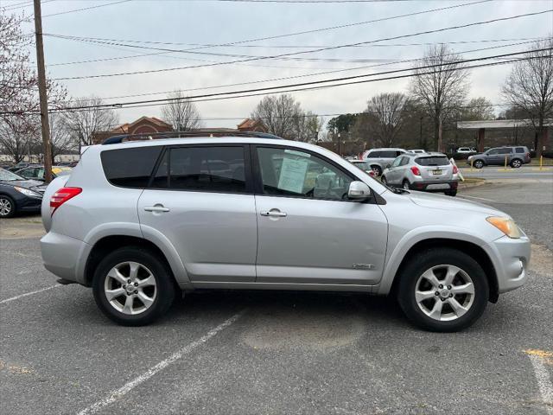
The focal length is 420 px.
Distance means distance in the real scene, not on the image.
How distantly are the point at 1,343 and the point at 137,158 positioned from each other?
6.69 ft

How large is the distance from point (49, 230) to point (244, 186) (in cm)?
206

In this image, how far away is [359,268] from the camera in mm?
3777

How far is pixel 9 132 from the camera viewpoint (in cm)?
2133

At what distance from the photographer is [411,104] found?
63.6 metres

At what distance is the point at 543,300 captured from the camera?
464 cm

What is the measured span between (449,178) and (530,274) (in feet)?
31.5

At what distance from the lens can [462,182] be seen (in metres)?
20.3

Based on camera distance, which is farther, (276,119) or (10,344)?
(276,119)

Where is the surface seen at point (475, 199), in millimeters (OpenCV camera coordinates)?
(6731, -277, 14312)

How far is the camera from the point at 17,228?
1045 cm

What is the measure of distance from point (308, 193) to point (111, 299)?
211cm

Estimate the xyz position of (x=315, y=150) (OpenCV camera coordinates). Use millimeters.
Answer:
(370, -540, 3982)

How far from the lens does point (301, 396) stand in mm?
2865

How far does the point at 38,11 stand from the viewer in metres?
14.5

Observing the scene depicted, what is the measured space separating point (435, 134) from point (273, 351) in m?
62.8

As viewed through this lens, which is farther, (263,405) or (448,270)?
(448,270)

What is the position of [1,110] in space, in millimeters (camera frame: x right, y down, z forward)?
(-9453, -3339, 14547)

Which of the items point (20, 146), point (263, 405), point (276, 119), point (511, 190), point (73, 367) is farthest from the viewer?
point (276, 119)

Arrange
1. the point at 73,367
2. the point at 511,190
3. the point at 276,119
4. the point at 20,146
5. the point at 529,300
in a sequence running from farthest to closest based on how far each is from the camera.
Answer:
the point at 276,119
the point at 20,146
the point at 511,190
the point at 529,300
the point at 73,367

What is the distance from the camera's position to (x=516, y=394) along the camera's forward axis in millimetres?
2850

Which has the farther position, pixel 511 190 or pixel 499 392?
pixel 511 190

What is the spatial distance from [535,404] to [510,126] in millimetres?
67423
